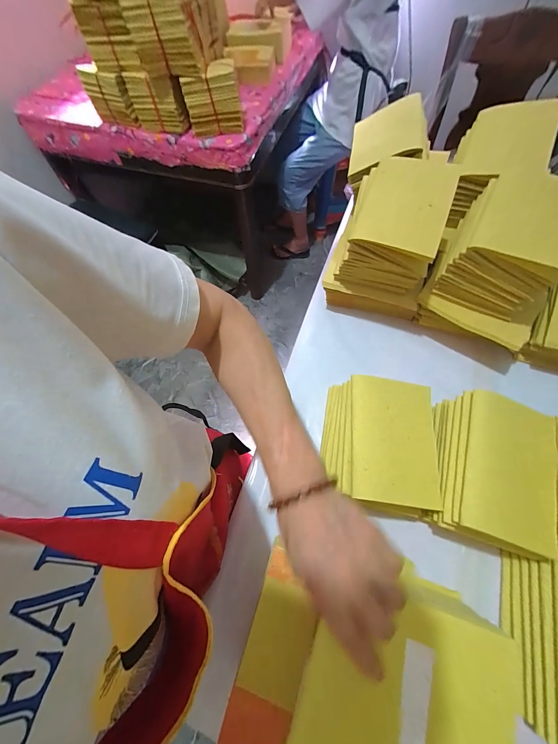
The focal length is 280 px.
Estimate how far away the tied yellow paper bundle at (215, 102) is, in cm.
88.8
